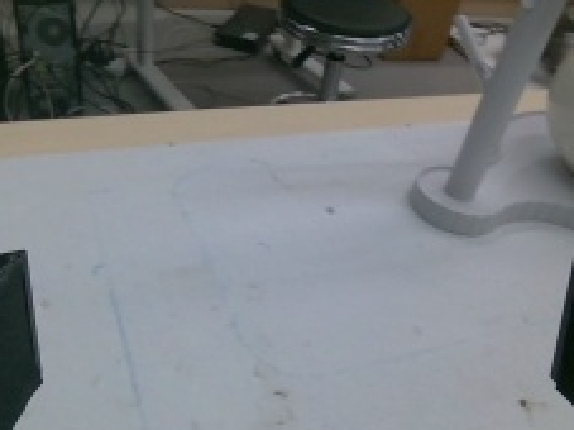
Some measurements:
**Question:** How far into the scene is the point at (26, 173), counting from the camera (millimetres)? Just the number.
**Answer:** 336

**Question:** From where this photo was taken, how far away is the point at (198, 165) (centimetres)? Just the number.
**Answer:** 37.3

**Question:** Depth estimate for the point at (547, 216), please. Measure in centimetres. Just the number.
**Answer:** 38.1

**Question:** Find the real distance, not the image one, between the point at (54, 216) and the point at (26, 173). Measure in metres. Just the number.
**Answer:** 0.048

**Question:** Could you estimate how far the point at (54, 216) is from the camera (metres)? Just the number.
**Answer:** 0.309

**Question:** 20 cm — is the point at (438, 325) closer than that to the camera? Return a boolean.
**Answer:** false

